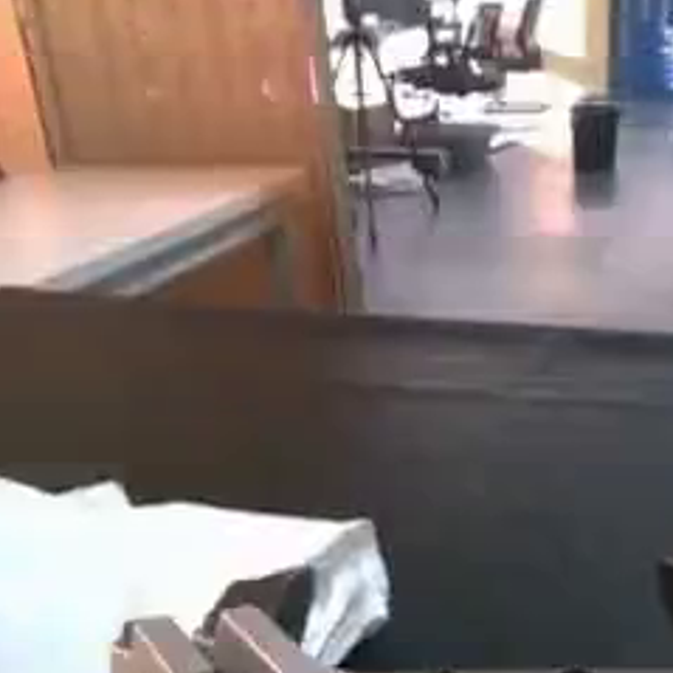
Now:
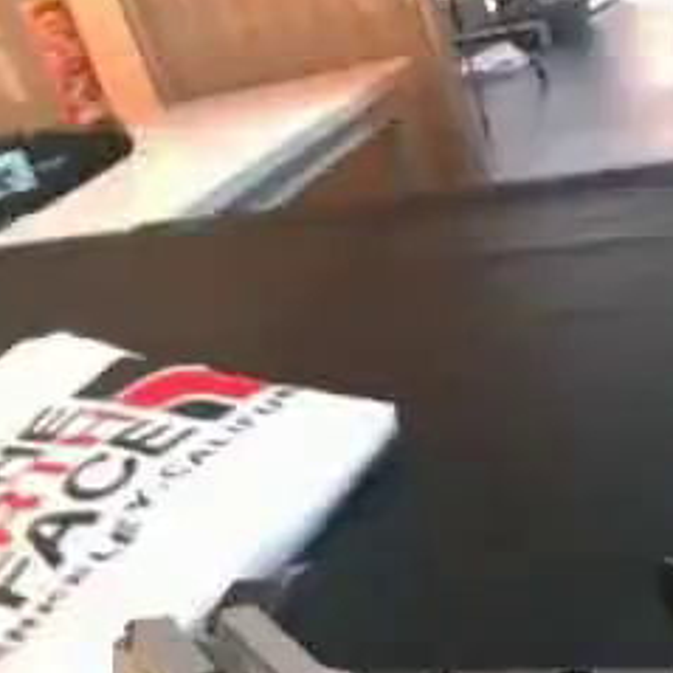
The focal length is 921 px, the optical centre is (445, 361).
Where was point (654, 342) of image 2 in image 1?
[480, 490]
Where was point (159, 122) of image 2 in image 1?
[44, 181]
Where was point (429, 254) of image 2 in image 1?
[287, 368]
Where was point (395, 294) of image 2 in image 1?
[247, 402]
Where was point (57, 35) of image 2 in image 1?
out of view
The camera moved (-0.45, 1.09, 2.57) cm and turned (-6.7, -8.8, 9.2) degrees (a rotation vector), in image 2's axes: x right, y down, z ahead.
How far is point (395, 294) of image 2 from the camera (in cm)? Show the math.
In image 1: (247, 402)
Lens distortion: small
With the camera's turn undone = (247, 402) rotated by (6.7, 8.8, -9.2) degrees = (391, 314)
Disparity in y = 314 - 294 = 20 px
Pixels from centre = 314 - 361 = -47 px
Depth = (focal length * move down - pixels from centre * move ahead) / disparity = (921 * 1.09 - (-47) * 2.57) / 20 = (1003.89 - (-120.79)) / 20 = 1124.68 / 20 = 56.2 cm
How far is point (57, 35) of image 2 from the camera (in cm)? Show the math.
In image 1: out of view, so can't triangulate
Depth ~ 145.3 cm
